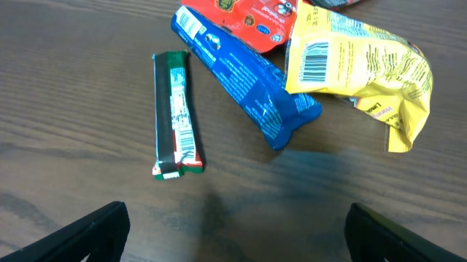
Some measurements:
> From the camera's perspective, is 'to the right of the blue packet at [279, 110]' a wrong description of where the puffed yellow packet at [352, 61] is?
no
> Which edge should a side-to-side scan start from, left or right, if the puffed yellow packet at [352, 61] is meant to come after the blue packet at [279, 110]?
left
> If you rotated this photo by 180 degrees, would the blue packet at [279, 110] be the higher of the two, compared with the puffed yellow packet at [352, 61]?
yes
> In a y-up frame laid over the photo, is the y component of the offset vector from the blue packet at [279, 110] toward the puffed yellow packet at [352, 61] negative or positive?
positive
